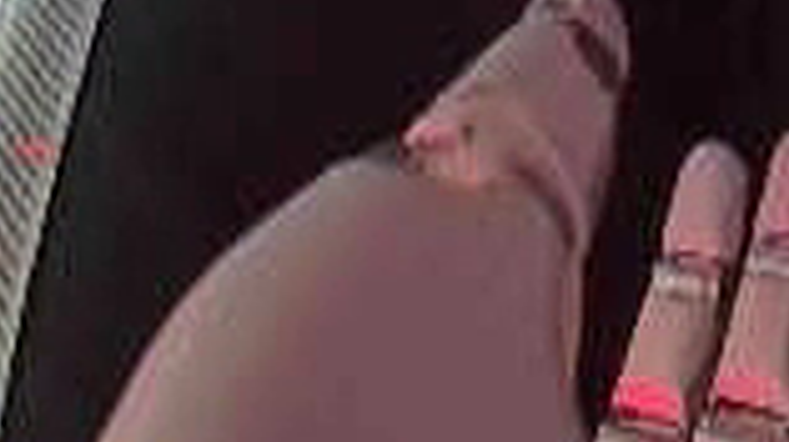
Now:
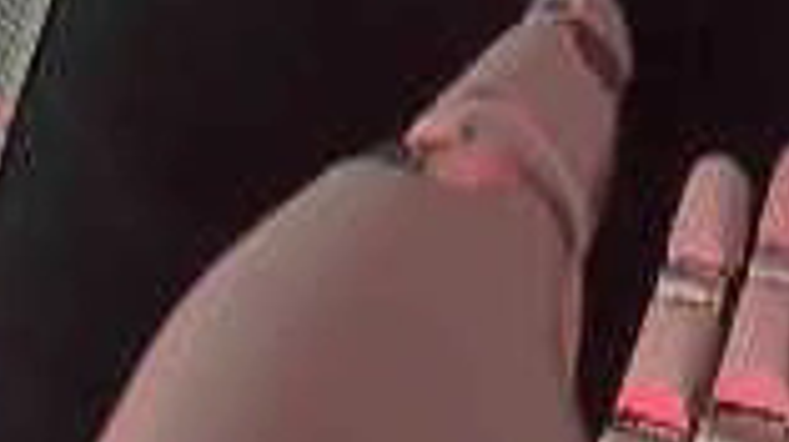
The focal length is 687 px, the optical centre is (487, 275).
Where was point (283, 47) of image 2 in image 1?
[327, 74]
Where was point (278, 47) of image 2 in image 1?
[322, 75]
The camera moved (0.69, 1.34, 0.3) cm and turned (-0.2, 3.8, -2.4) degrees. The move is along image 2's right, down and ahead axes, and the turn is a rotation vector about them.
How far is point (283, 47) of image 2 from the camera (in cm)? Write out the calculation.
In image 1: (327, 74)
Lens distortion: too large to triangulate
Depth by eye ~ 79.1 cm
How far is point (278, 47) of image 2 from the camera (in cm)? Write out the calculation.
In image 1: (322, 75)
Lens distortion: too large to triangulate
Depth by eye ~ 79.5 cm
